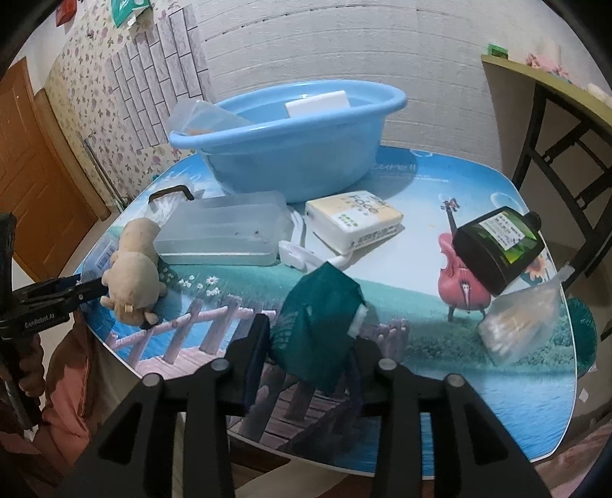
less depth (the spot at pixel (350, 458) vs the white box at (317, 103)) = spot at pixel (350, 458)
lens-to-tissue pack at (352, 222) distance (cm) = 15.0
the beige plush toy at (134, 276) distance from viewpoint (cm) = 13.7
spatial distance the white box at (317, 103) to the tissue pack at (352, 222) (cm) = 8.9
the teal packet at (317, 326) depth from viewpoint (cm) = 9.9
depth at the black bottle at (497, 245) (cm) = 13.1
